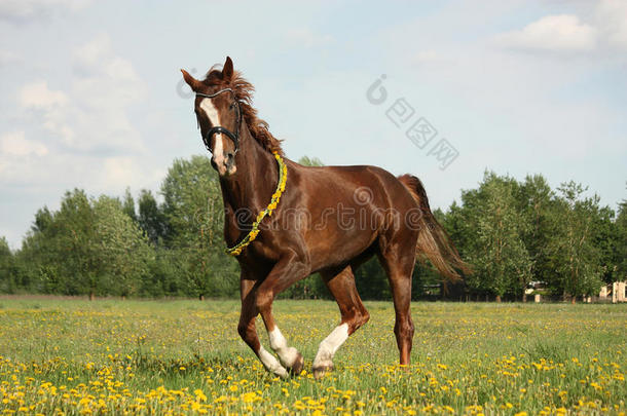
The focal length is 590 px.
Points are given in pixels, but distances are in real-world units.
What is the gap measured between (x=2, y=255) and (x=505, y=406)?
76625 millimetres

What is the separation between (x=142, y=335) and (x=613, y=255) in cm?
6264

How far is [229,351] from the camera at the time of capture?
915 cm

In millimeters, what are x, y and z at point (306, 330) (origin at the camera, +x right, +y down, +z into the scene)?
(-168, 3084, 14906)

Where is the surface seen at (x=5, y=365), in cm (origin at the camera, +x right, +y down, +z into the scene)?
(-382, 195, 734)

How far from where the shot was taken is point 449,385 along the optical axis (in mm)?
5516

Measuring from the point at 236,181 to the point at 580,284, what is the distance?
182 feet

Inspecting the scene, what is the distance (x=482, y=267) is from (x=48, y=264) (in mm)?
42365

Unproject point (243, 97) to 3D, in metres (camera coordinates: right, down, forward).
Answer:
(-0.79, -1.24, 6.59)

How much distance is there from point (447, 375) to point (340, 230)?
2039mm

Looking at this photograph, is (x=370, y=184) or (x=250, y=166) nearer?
(x=250, y=166)

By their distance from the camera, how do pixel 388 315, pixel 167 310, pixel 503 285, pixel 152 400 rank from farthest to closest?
pixel 503 285, pixel 167 310, pixel 388 315, pixel 152 400

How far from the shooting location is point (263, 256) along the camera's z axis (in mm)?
6430

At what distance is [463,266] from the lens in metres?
9.02

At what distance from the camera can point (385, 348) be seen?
10.6 meters

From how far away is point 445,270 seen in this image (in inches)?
364

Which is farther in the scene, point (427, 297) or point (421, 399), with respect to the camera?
point (427, 297)

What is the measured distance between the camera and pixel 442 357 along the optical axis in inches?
321

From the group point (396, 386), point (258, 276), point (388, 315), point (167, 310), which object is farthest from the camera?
point (167, 310)

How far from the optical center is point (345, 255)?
717 cm

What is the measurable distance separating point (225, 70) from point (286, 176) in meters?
1.34

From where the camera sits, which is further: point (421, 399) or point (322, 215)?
point (322, 215)

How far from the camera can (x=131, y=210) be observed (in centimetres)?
7788
